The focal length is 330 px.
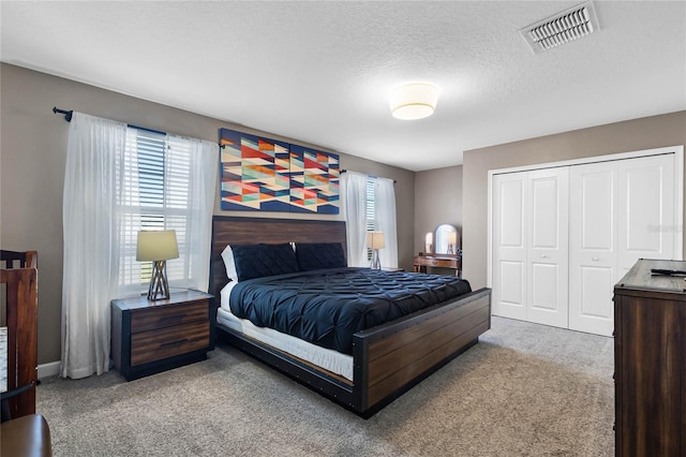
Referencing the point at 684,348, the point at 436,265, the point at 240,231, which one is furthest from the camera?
the point at 436,265

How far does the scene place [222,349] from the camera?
3326 mm

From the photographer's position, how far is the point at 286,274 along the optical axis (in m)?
3.75

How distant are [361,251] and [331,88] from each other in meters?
2.97

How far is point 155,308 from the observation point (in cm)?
271

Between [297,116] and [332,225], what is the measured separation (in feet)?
6.00

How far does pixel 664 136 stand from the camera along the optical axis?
3.50 metres

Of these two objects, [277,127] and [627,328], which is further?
[277,127]

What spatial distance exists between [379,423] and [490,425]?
0.68 m

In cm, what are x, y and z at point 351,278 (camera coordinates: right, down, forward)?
(9, 55, 360)

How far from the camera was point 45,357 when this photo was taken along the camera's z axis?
2.66 meters

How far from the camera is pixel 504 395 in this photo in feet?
7.89

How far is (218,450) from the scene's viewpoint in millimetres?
1794

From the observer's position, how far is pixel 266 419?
2.09 meters

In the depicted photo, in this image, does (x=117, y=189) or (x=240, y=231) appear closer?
(x=117, y=189)

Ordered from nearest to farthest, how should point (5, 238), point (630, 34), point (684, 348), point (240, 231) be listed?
point (684, 348), point (630, 34), point (5, 238), point (240, 231)

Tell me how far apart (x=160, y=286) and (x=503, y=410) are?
294 cm

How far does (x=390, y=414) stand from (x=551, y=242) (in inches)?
134

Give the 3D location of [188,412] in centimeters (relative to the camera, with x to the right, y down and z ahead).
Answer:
(-103, 122, 217)

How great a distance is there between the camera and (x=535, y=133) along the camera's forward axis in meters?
4.23

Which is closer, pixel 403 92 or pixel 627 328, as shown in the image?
pixel 627 328

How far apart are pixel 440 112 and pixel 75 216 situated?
355 centimetres

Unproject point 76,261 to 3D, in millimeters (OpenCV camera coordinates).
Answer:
(-2207, 271, 2707)
